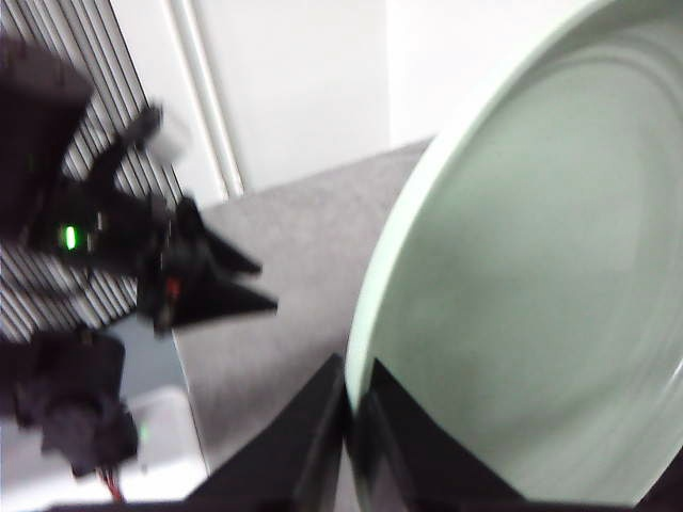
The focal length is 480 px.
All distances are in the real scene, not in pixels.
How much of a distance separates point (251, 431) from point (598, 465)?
357mm

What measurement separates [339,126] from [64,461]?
1.263 m

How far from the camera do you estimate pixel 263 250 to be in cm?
68.1

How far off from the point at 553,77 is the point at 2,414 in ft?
1.433

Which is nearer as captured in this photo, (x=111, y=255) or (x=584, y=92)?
(x=584, y=92)

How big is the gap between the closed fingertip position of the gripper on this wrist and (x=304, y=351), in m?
0.428

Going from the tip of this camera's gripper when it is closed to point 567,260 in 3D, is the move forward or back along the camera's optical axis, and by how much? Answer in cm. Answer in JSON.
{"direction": "forward", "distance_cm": 3.3}

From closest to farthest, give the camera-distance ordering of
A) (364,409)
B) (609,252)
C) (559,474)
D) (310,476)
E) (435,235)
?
1. (310,476)
2. (364,409)
3. (435,235)
4. (609,252)
5. (559,474)

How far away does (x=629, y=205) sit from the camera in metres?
0.155

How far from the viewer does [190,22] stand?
1.192 meters

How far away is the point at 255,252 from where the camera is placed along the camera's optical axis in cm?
67.8

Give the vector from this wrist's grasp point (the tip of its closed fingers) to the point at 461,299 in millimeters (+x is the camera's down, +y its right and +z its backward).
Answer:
(-16, 32, -19)

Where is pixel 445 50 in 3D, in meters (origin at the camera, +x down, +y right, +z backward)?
(-0.512, 0.240, -1.212)

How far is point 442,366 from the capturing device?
0.147 meters

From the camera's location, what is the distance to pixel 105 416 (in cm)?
40.5

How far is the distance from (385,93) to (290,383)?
4.018 ft

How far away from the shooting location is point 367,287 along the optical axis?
9.5cm

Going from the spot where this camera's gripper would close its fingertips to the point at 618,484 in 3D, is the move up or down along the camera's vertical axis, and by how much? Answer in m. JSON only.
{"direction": "down", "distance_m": 0.061}

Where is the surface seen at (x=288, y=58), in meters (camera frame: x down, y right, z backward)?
(-0.549, -0.171, -1.348)

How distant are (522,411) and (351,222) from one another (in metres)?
0.550

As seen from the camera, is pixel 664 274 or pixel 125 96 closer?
pixel 664 274

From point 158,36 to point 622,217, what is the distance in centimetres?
128.6

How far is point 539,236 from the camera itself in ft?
0.483

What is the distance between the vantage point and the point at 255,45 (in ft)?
4.247

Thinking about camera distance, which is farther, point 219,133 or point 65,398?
point 219,133

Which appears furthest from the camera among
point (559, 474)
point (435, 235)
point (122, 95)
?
point (122, 95)

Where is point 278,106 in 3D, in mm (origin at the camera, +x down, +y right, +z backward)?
(-439, -212, -1422)
